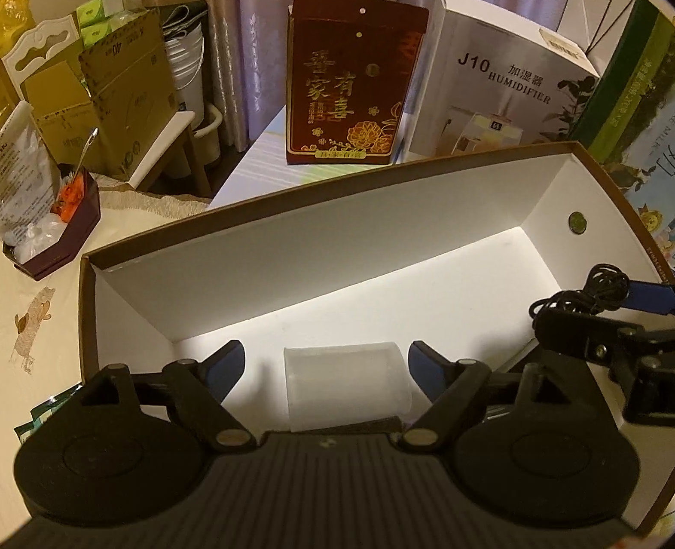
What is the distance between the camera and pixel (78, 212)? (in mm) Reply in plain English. That's 528 millimetres.
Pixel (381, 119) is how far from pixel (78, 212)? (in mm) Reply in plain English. I'd say 665 millimetres.
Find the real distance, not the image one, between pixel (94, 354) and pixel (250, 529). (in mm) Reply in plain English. I get 102 millimetres.
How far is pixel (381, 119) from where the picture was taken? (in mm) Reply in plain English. About 265 millimetres from the camera.
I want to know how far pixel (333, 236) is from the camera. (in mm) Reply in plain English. 174 millimetres, roughly.
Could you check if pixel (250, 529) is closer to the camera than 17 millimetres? No.
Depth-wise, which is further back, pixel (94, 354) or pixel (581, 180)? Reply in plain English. Pixel (581, 180) is the farther one.
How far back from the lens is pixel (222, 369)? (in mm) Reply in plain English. Roughly 115 millimetres.
